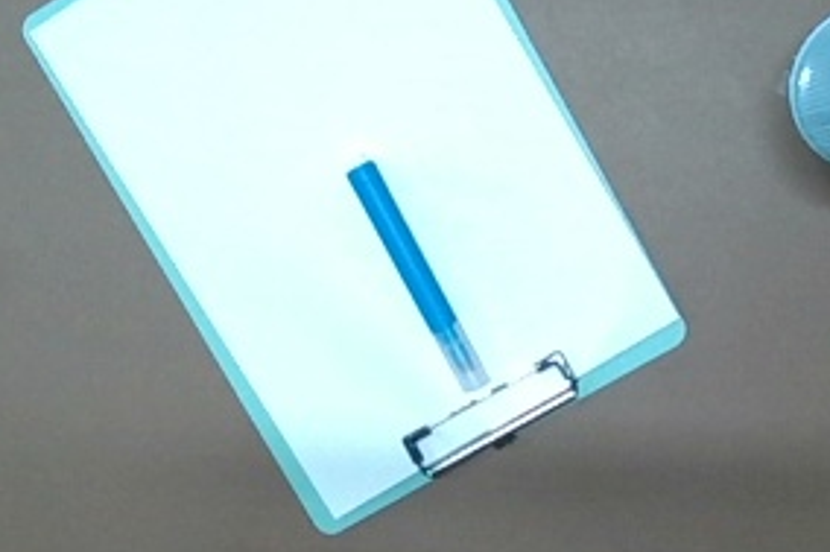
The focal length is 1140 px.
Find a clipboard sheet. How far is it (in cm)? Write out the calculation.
Pixel: (320, 24)
Edge pixels: (166, 273), (542, 64)
Span in the image = sqrt((542 - 166)^2 + (273 - 64)^2) = 430 px
Physical span: about 22.2 cm
Distance = focal length * physical span / span in the image = 1140 * 22.2 / 430 = 58.9 cm
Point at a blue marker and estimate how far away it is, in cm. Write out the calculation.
Pixel: (372, 185)
Edge pixels: (360, 168), (476, 388)
Span in the image = sqrt((476 - 360)^2 + (388 - 168)^2) = 249 px
Physical span: about 12.6 cm
Distance = focal length * physical span / span in the image = 1140 * 12.6 / 249 = 57.7 cm
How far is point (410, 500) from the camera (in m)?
0.605
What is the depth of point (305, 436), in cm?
60.1
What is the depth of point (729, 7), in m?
0.564
